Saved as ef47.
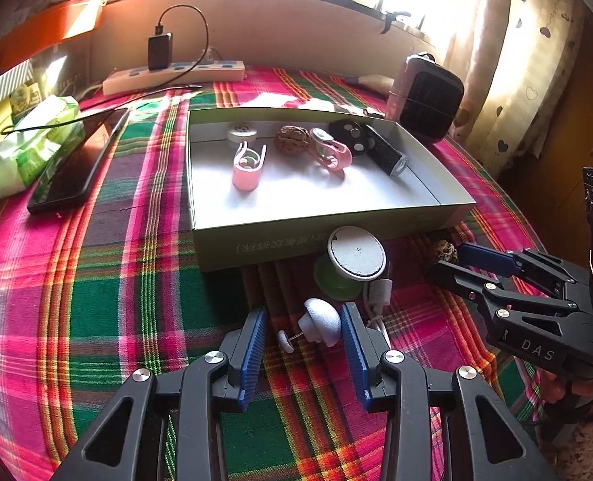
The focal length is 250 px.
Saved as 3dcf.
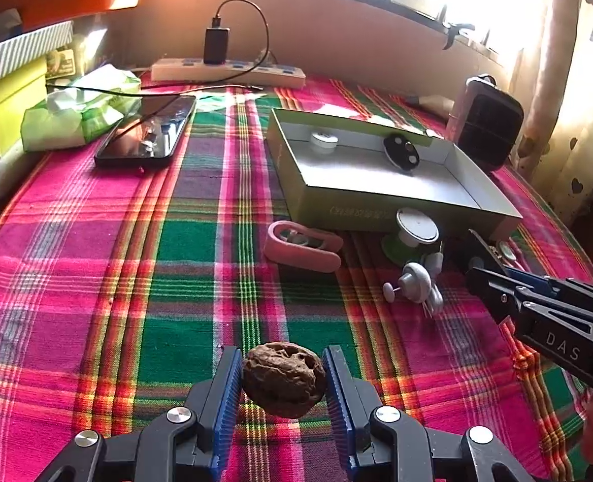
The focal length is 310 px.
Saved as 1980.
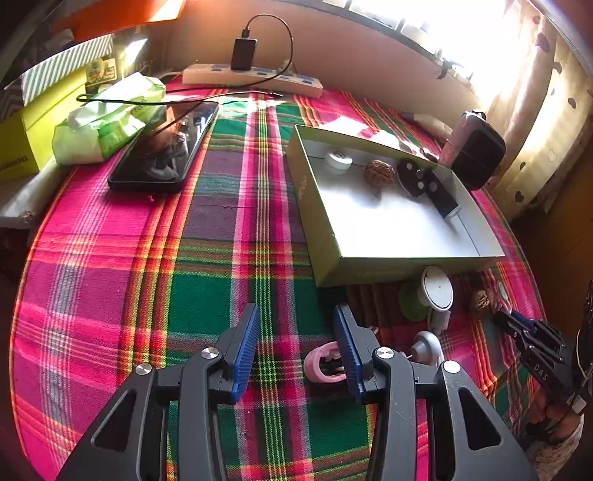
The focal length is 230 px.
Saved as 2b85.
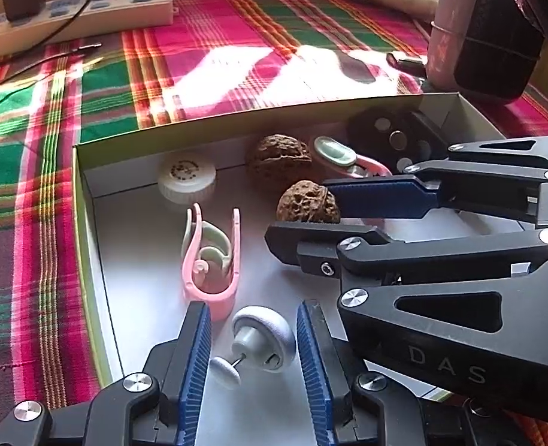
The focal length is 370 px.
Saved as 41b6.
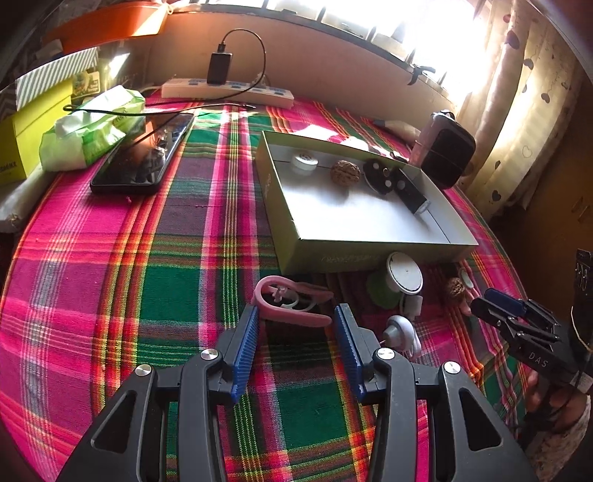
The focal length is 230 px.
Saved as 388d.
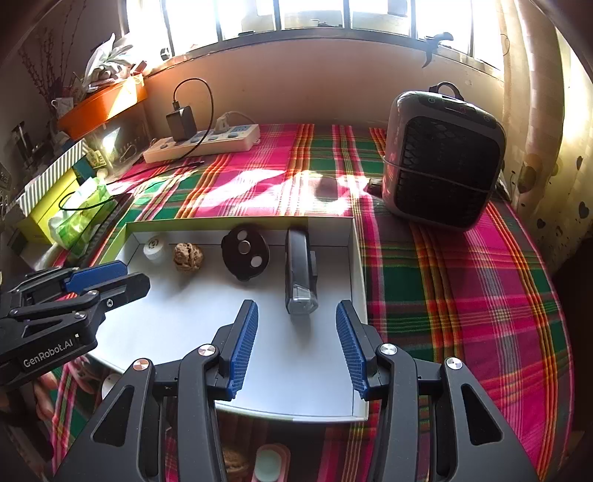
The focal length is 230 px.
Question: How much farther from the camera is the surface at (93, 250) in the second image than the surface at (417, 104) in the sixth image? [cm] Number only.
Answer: 3.3

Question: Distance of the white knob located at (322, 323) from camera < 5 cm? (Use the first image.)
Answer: No.

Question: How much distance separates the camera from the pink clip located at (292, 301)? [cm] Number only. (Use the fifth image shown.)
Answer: 13.0

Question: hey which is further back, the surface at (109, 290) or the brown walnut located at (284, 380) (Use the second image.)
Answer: surface at (109, 290)

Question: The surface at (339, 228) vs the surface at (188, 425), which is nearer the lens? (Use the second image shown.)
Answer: surface at (188, 425)

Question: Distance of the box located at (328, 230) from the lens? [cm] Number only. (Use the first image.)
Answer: 13.8

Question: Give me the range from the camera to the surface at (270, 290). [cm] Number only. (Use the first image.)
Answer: 13.9

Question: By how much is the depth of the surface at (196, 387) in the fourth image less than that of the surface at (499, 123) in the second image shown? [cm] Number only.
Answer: 28.5

